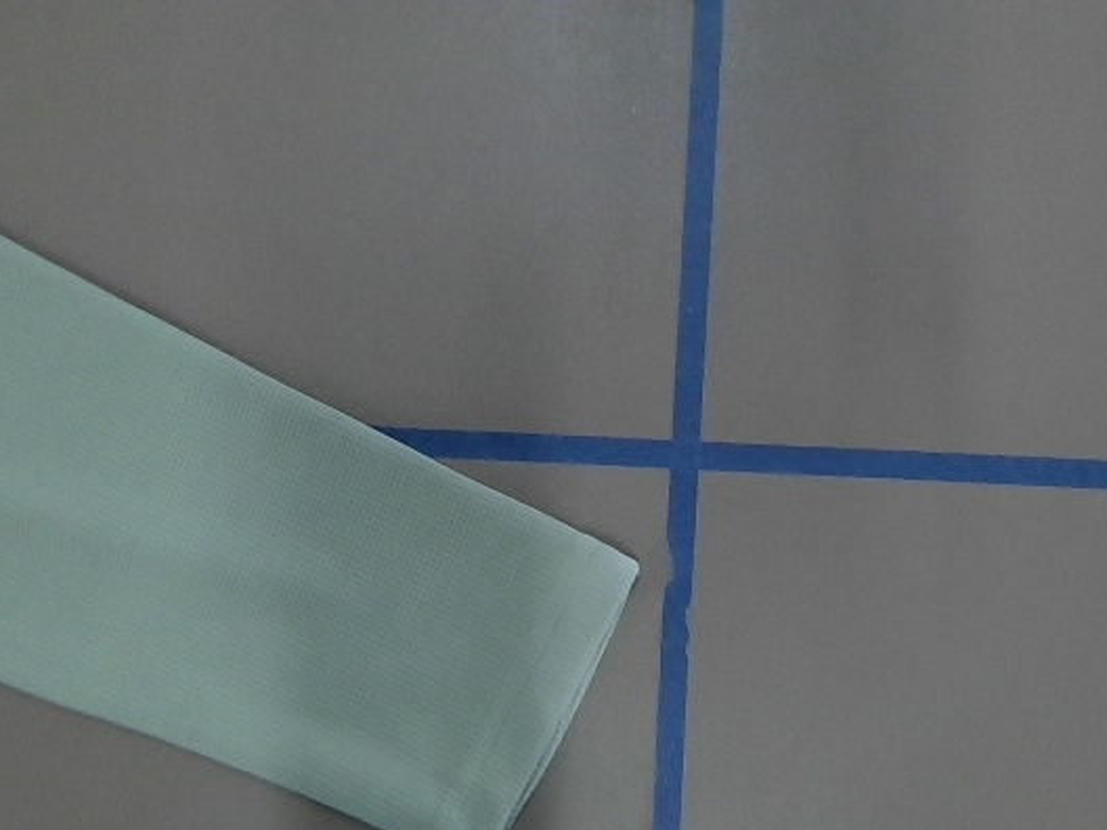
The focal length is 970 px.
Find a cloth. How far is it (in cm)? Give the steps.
Location: (212, 566)
Edges: (134, 728), (305, 396)
Size in the image = √((305 − 134)² + (728 − 396)²) = 373 px
Actual size ≈ 13.2 cm
Depth = focal length × actual size ÷ size in the image = 970 × 13.2 ÷ 373 = 34.3 cm
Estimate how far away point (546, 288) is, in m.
0.340
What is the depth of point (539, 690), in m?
0.341
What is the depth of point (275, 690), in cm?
34.2
